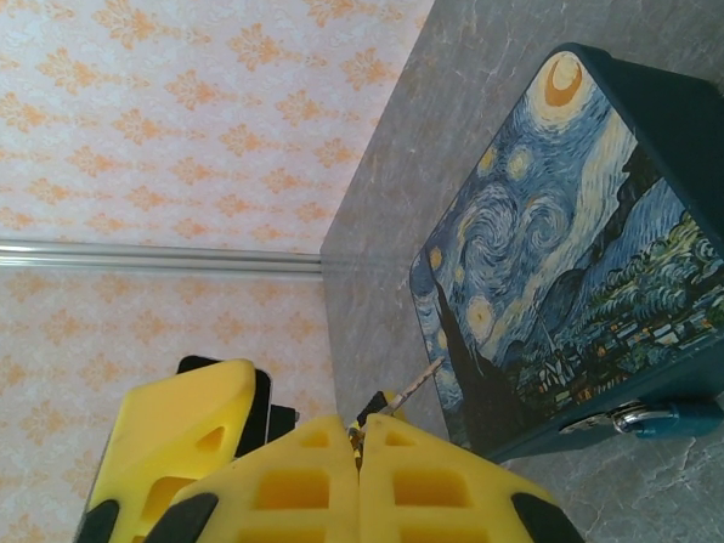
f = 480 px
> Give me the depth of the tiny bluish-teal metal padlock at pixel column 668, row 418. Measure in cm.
It's 19.2 cm away.
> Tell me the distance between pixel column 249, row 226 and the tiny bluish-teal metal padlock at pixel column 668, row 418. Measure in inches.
Best guess: 26.9 in.
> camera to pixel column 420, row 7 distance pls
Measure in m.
About 0.475 m from the camera.
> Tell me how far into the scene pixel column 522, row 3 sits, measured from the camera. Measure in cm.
Looks like 32.7 cm.
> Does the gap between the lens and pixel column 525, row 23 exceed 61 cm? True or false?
False.
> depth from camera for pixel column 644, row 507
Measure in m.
Its depth is about 0.230 m.
